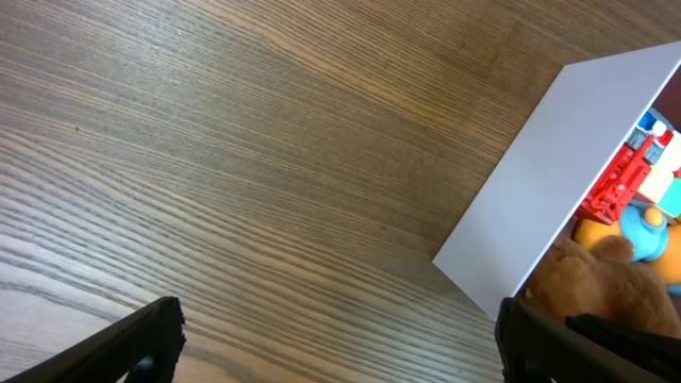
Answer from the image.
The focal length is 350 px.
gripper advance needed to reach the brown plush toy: 11.8 cm
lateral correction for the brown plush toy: right
